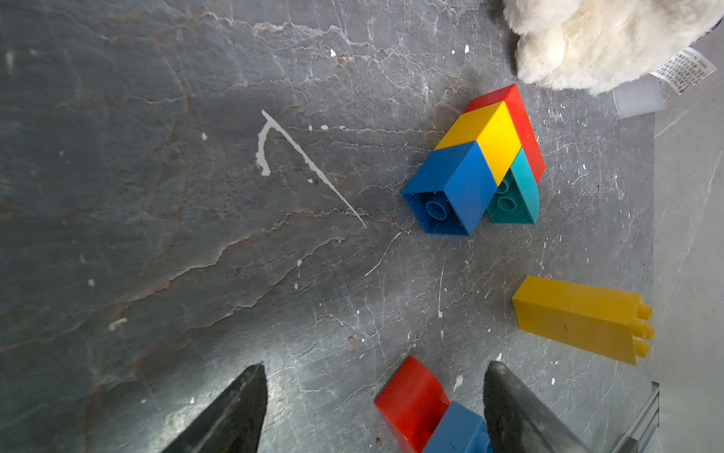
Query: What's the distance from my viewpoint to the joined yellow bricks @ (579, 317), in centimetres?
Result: Looks like 19.7 cm.
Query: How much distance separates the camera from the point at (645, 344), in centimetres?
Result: The camera is 17.7 cm from the point at (645, 344).
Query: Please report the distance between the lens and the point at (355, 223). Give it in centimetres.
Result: I'd say 14.9 cm.
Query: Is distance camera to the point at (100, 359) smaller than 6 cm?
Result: no
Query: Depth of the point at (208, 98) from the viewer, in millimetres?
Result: Somewhere near 111 mm.
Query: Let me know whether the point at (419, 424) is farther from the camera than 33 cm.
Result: no
